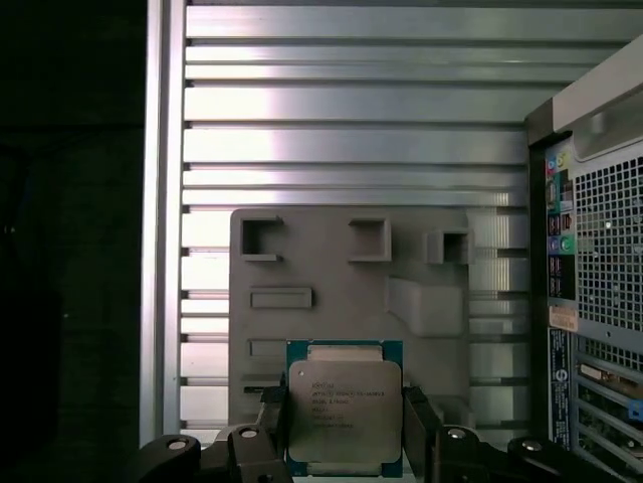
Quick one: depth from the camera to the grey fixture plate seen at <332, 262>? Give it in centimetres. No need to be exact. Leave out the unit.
36

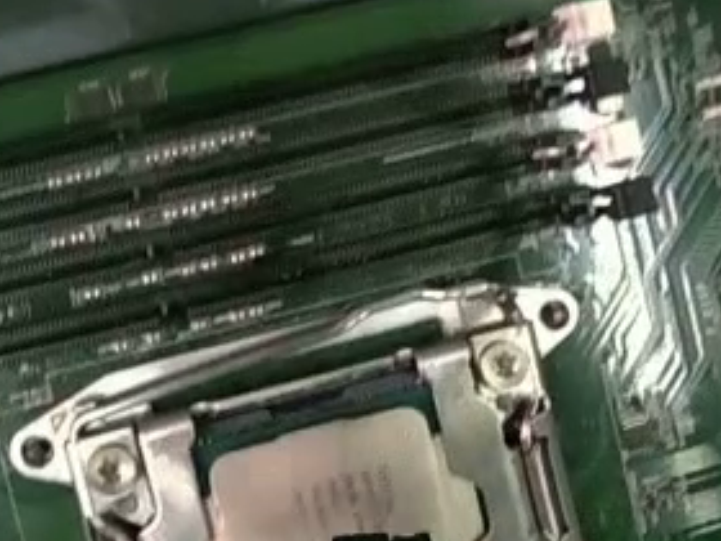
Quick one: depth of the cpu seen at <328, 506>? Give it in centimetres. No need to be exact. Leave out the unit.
18

